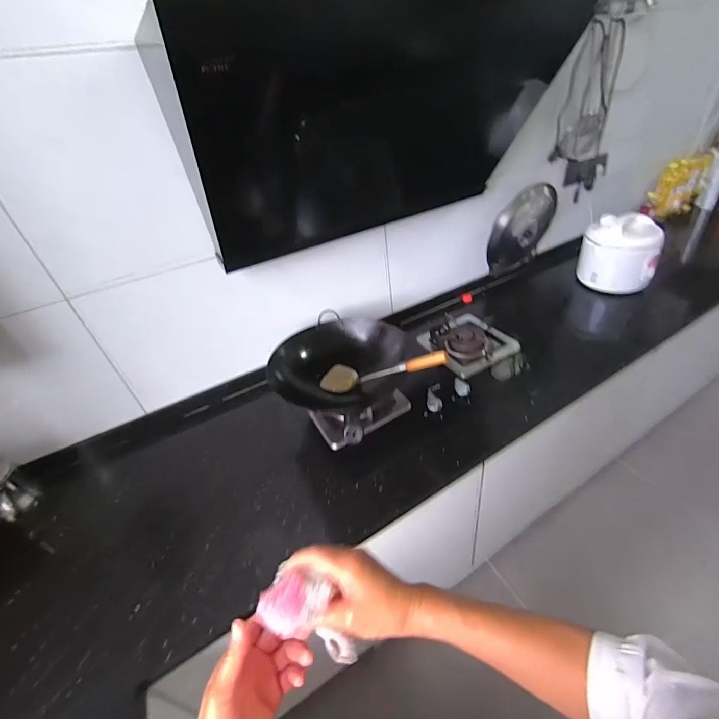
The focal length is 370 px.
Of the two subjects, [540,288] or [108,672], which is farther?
[540,288]

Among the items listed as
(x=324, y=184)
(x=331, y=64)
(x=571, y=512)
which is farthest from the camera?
(x=571, y=512)

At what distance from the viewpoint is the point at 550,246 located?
1504 mm

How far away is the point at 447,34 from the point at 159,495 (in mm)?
1270

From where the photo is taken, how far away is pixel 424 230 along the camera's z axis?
1186 millimetres

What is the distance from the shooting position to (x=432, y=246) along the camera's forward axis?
1227 mm

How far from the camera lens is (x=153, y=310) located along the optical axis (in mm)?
978

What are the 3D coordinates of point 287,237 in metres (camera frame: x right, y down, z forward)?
(-0.202, -0.350, 1.058)

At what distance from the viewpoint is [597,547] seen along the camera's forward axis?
1.436 metres

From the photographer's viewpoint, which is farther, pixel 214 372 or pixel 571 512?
pixel 571 512

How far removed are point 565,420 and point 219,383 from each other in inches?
55.00

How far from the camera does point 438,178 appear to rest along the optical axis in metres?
1.050

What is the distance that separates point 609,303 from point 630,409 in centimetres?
43.8

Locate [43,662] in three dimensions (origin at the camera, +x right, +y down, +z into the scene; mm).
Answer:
(-538, 517, 687)

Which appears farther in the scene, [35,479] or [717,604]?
[717,604]

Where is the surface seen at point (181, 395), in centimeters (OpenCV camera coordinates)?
(-51.3, 10.1, 112.0)

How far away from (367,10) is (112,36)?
1.747ft

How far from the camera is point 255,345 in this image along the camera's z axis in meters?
1.207

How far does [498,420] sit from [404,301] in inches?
21.57

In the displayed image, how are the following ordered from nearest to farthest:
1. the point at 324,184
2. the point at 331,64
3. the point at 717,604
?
the point at 331,64, the point at 324,184, the point at 717,604

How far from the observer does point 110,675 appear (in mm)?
651

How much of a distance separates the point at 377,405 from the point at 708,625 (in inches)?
53.11

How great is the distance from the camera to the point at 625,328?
1.472 meters
